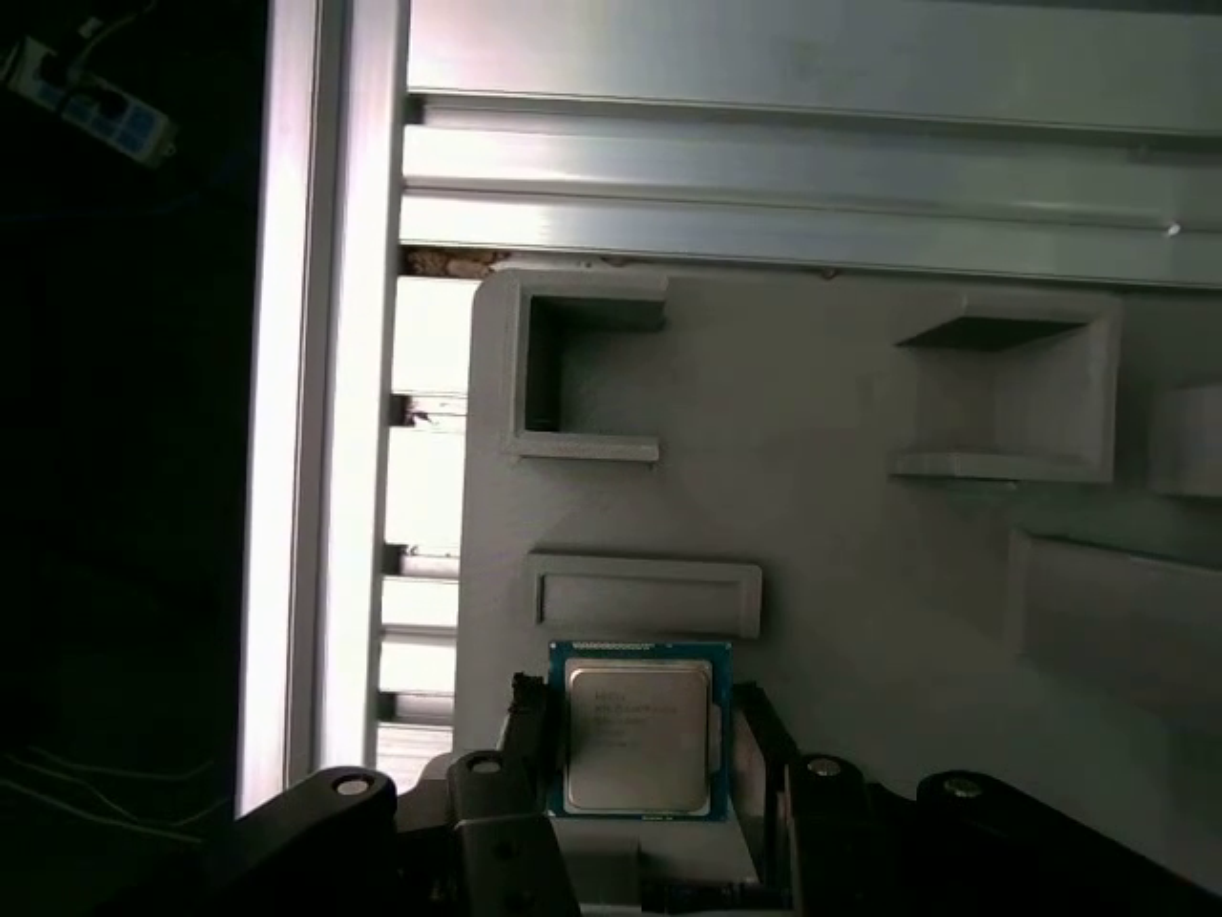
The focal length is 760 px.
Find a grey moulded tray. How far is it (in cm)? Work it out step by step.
Location: (583, 597)
Edge pixels: (529, 593), (760, 605)
Size in pixels = √((760 − 529)² + (605 − 593)²) = 231 px
Physical size ≈ 5.6 cm
Distance = focal length × physical size ÷ size in pixels = 760 × 5.6 ÷ 231 = 18.4 cm
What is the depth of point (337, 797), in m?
0.099
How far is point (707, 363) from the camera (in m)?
0.194
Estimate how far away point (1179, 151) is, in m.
0.198
